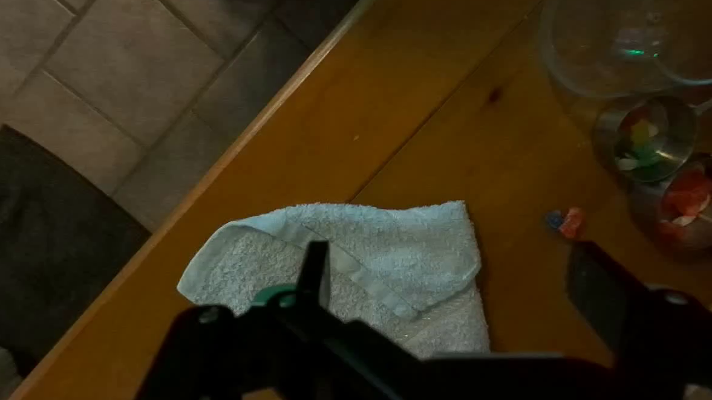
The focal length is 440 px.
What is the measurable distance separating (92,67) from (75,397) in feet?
3.261

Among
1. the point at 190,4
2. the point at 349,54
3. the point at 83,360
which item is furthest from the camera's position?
the point at 190,4

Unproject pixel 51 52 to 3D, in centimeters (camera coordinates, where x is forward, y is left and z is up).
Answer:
(109.9, 74.0, 36.0)

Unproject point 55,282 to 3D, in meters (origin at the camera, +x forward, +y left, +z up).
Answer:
(1.226, 0.816, -0.225)

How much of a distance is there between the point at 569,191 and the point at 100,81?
45.45 inches

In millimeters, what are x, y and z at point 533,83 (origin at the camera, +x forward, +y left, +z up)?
(325, -131, 86)

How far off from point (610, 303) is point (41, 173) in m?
1.368

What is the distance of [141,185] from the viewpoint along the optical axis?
1.192m

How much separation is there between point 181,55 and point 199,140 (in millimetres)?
214

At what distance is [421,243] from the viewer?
0.329m

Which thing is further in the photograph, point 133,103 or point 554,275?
point 133,103

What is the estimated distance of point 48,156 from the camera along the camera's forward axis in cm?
115.8

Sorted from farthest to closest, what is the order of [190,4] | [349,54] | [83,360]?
[190,4], [83,360], [349,54]

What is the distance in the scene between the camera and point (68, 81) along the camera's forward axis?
1120mm

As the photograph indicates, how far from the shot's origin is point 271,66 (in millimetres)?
1135

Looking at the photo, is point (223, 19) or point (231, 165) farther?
point (223, 19)

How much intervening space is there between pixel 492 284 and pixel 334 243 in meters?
0.138

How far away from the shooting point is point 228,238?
0.327 m

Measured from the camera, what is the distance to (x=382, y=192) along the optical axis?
0.330 meters

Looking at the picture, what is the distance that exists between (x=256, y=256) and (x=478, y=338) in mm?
190

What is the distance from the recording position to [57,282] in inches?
48.27

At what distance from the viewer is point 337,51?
11.83 inches

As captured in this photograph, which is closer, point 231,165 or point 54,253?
point 231,165
